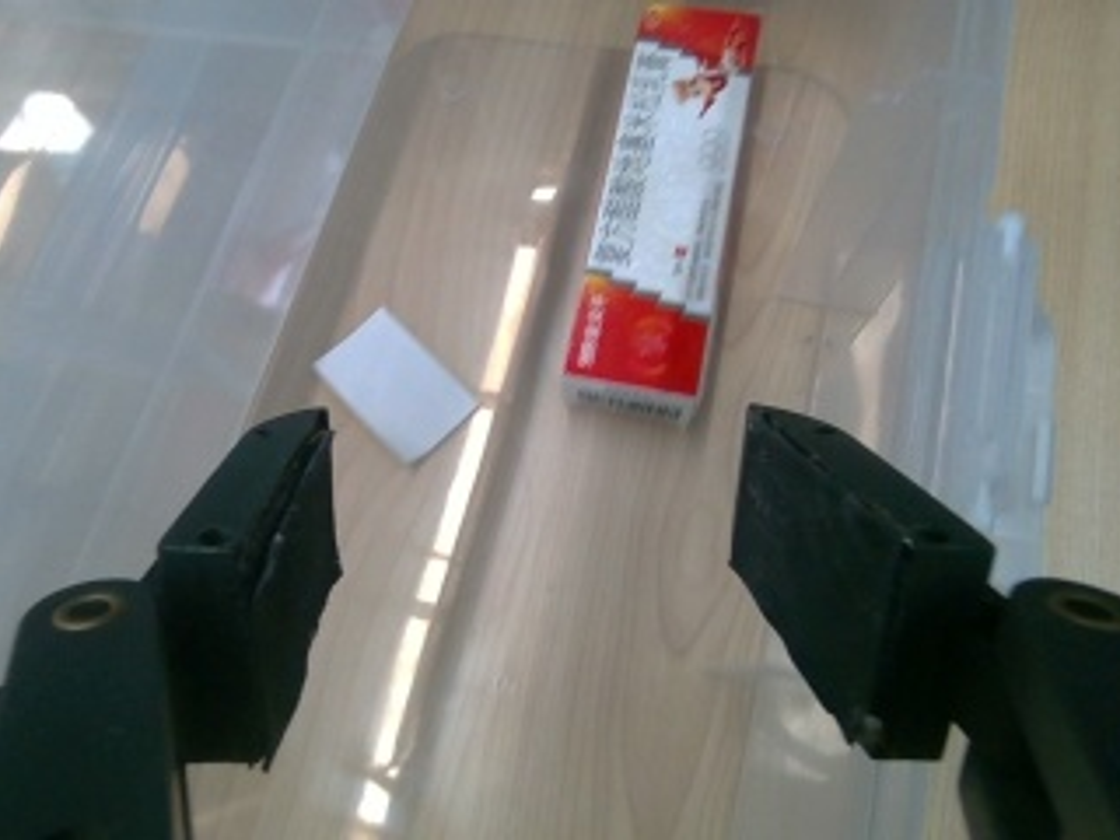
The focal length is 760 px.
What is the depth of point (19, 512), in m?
0.268
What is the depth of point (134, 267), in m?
0.295
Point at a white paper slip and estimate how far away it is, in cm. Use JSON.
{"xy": [393, 383], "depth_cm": 25.9}
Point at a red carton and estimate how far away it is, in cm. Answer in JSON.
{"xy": [645, 306], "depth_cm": 22.7}
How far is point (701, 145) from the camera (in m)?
0.242
